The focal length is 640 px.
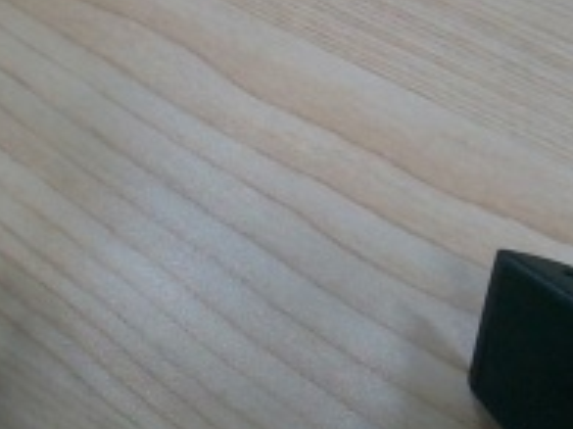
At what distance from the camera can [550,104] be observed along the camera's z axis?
14.2 cm

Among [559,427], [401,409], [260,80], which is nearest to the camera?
[559,427]

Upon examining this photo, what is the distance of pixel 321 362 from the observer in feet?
0.341

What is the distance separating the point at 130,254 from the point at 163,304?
1.1 cm

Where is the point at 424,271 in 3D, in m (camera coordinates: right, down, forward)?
(0.023, 0.010, 0.116)

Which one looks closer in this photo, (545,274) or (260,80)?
(545,274)

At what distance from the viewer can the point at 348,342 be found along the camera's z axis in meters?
0.107

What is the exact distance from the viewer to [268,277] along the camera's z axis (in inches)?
4.35

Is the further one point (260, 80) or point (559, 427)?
point (260, 80)

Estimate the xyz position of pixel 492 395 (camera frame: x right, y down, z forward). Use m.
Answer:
(0.030, 0.027, 0.101)

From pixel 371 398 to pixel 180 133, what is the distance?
0.060 metres

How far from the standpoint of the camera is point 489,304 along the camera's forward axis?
0.092 meters

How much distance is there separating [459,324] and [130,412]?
0.056m

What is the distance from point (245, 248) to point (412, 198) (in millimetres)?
33

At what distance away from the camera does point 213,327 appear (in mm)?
104

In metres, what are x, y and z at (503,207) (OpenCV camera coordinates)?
(0.039, -0.001, 0.126)

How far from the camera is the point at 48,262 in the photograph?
10.5 centimetres

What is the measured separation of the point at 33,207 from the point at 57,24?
0.047 metres

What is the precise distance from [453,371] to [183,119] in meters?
0.067

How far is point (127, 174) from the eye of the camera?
0.384ft

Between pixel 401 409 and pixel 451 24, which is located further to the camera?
pixel 451 24

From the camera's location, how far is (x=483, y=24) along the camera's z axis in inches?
5.98

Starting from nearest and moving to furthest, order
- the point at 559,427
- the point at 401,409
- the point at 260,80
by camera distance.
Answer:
the point at 559,427
the point at 401,409
the point at 260,80
